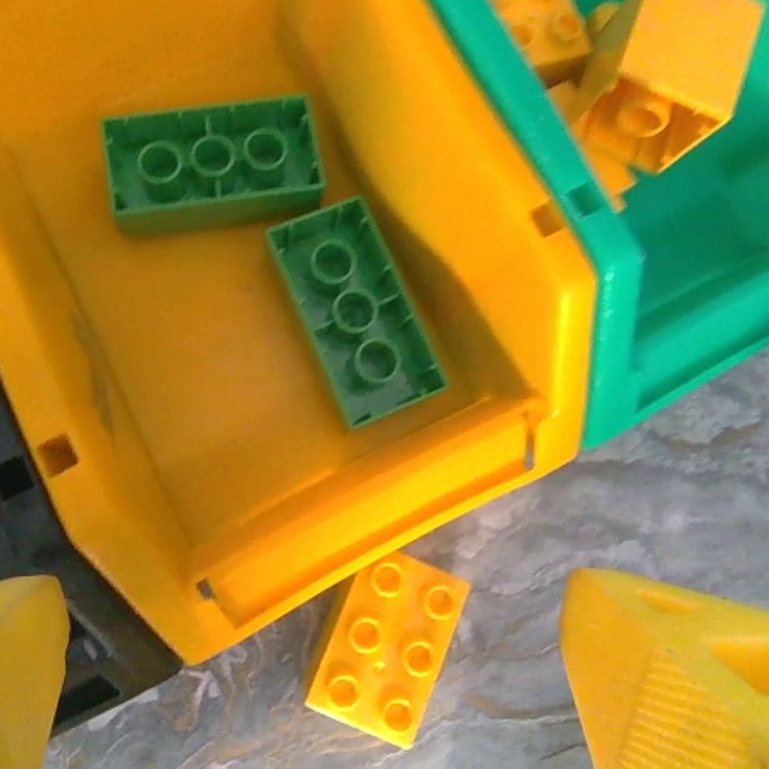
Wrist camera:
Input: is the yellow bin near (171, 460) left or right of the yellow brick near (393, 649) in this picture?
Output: left
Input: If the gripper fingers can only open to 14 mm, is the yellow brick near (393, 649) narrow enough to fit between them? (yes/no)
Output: No.
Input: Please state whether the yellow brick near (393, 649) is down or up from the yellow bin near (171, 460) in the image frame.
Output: down
